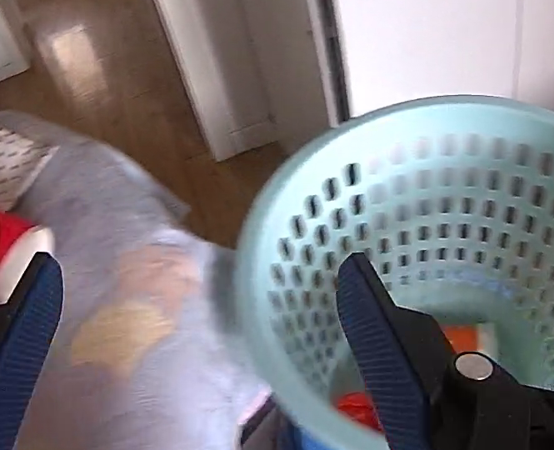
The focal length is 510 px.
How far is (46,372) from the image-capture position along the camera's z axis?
0.248 metres

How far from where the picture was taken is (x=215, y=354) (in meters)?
0.272

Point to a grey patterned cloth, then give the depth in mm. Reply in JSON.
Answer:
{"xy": [138, 397], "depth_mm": 233}

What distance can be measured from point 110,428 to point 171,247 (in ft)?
0.387

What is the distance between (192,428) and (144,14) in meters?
2.494

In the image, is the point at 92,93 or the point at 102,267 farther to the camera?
the point at 92,93

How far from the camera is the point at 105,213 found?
0.315 m

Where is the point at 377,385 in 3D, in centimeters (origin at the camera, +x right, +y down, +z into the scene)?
(2.0, 3.2, 9.6)

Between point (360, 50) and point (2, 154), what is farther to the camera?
point (360, 50)

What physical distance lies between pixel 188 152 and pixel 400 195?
119.7 cm

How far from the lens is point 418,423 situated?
7.8 cm

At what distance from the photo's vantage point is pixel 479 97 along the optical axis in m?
0.353

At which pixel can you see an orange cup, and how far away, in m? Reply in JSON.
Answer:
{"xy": [464, 337], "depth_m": 0.453}

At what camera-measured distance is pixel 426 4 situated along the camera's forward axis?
660mm

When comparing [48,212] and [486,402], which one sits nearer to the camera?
[486,402]

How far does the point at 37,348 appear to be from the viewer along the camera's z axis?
0.096 m

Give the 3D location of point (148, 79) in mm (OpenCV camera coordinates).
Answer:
(-495, -561, 1893)

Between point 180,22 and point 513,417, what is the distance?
3.996ft

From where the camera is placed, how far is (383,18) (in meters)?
0.649

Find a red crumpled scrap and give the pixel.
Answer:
[354, 402]

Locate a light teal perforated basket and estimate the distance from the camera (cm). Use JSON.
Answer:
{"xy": [455, 230], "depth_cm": 43.1}
